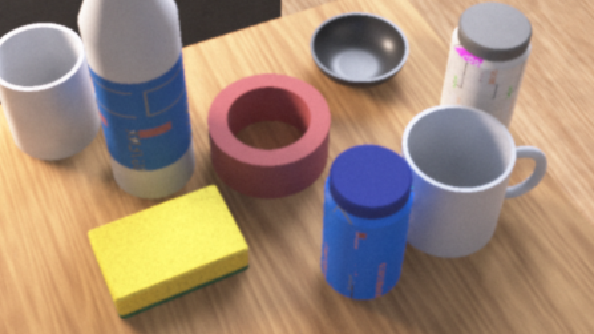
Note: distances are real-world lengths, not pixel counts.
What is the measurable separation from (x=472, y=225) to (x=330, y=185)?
0.145m

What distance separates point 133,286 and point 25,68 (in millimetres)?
258

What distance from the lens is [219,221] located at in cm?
78.1

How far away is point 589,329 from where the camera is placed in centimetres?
75.7

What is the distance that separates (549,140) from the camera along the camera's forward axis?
1.843 metres

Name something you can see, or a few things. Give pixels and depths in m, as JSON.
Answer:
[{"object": "jar", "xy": [488, 60], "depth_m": 0.764}, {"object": "bottle", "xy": [134, 55], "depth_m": 0.694}, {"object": "mug", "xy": [464, 163], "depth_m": 0.830}, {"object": "sponge", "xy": [169, 252], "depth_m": 0.762}]

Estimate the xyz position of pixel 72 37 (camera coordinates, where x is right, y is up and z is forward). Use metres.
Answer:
(-0.203, 0.117, 0.833)

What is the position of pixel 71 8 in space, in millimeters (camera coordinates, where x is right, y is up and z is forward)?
(-314, 219, 1275)

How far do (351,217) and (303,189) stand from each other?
0.159 metres

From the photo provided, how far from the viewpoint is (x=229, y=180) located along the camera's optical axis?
83.5 centimetres

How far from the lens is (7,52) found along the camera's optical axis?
32.91 inches

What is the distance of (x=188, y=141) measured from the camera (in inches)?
31.99

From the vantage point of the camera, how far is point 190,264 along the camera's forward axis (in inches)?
29.71

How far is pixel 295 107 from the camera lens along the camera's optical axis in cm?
86.5
